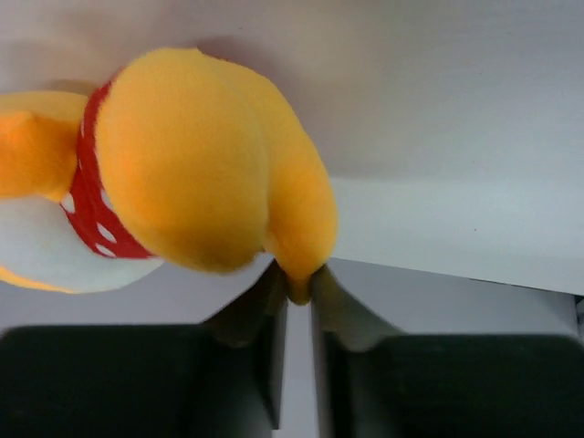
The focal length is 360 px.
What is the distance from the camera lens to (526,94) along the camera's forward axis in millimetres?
117

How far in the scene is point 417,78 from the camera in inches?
4.84

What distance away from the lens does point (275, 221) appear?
121 millimetres

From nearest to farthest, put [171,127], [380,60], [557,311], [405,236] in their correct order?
[171,127], [380,60], [405,236], [557,311]

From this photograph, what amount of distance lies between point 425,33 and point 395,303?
246 millimetres

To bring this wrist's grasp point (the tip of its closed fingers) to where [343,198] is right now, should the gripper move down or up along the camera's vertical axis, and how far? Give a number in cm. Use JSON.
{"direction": "up", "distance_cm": 3.1}

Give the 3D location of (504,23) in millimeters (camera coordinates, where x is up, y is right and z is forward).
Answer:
(56, 59, 101)

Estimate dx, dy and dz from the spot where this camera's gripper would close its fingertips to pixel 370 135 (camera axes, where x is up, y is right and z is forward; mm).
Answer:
(55, 31, 3)

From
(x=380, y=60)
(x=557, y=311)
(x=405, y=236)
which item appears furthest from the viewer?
(x=557, y=311)

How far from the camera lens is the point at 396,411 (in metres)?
0.032

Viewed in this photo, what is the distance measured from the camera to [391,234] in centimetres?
21.9

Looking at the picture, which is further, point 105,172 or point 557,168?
point 557,168

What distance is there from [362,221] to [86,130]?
0.149 meters

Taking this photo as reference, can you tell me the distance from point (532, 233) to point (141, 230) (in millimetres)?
184

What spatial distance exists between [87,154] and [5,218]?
1.82 inches

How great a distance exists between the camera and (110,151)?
0.313 ft

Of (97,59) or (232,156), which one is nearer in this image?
(232,156)

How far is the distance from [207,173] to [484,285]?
27.6 cm

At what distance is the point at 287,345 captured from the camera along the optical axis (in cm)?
31.8

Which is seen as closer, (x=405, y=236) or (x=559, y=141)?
(x=559, y=141)

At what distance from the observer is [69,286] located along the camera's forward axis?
0.533 ft

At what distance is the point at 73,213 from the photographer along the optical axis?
144mm

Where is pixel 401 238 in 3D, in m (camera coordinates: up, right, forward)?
(-0.012, 0.065, 0.220)

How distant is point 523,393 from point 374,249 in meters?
0.216

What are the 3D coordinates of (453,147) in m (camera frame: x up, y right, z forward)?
(0.030, 0.064, 0.146)

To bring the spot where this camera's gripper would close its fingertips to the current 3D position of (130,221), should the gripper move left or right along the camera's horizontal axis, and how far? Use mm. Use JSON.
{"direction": "left", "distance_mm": 48}

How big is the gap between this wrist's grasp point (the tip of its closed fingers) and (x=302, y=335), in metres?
0.191
